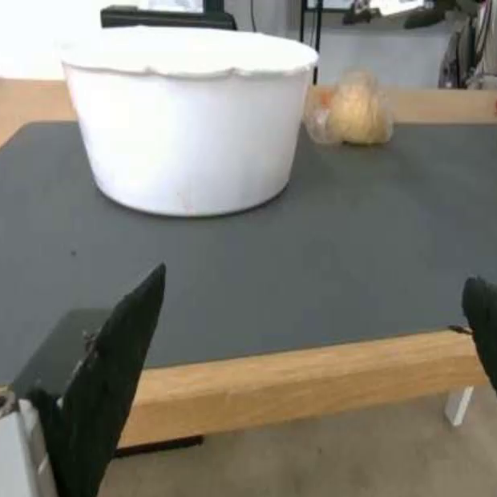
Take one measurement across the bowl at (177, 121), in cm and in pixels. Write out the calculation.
Physical span ≈ 18.0 cm
Opposite edges: (78, 118), (300, 125)
Span in pixels = sqrt((300 - 78)^2 + (125 - 118)^2) = 222 px
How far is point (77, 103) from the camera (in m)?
0.304
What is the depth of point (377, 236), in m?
0.319
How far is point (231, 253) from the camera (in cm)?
28.5
